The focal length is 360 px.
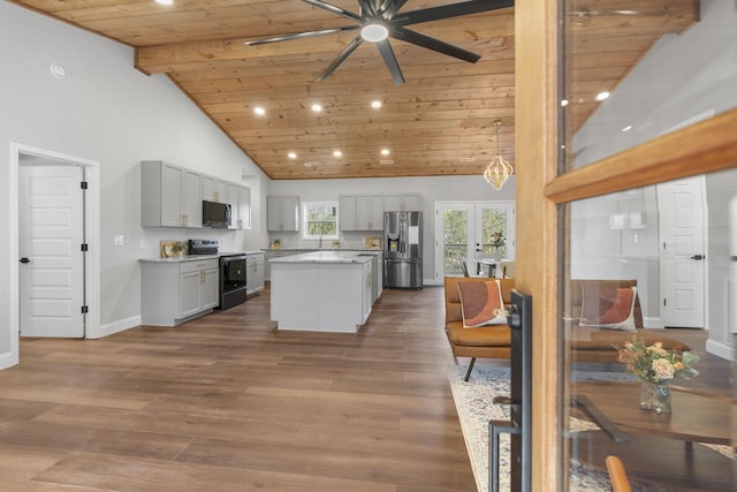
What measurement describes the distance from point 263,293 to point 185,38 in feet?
15.7

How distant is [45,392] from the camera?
2789 millimetres

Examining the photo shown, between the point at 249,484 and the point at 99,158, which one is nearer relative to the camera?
the point at 249,484

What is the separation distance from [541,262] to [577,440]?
0.23 metres

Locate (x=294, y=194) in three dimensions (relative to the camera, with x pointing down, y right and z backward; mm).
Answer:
(-1334, -1913, -9188)

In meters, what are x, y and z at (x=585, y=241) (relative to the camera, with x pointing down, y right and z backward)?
(-0.01, 0.26, -0.43)

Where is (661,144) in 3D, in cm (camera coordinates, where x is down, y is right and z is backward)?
(-7, 19, -24)

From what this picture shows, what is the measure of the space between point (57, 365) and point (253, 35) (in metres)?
4.19

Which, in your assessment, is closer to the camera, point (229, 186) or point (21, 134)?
point (21, 134)

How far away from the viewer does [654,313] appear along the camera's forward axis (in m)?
0.42

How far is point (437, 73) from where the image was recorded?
5078mm

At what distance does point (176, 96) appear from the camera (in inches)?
221

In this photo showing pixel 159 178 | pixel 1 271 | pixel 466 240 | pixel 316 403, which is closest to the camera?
pixel 316 403

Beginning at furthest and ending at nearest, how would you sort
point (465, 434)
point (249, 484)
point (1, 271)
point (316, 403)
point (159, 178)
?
1. point (159, 178)
2. point (1, 271)
3. point (316, 403)
4. point (465, 434)
5. point (249, 484)

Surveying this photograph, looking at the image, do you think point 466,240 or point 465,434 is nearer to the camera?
point 465,434

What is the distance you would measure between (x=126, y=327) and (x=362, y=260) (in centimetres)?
321

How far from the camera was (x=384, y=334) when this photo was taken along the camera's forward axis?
14.5ft

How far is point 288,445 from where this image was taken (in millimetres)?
2092

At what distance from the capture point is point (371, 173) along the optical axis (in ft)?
28.5

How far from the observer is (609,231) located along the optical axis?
40 cm

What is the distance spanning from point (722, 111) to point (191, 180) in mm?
6179

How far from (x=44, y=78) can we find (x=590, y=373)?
5180 mm

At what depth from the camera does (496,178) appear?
19.2 ft
